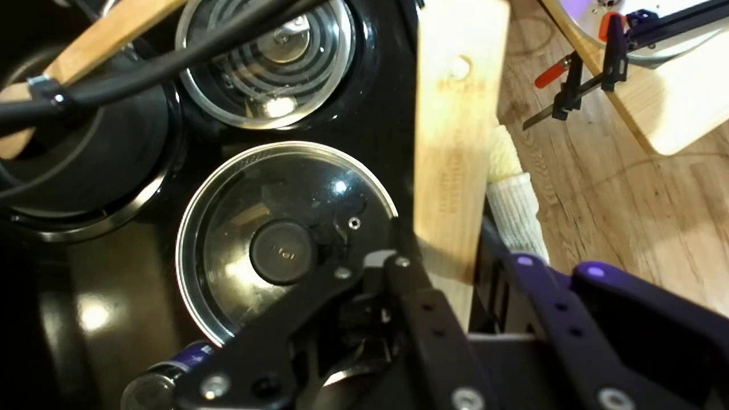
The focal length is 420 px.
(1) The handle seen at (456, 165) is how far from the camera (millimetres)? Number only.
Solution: 140
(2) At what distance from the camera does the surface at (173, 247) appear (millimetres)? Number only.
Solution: 410
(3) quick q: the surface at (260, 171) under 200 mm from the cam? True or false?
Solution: False
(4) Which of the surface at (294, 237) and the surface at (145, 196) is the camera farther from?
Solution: surface at (145, 196)
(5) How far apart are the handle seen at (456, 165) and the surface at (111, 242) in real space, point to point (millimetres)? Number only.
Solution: 392
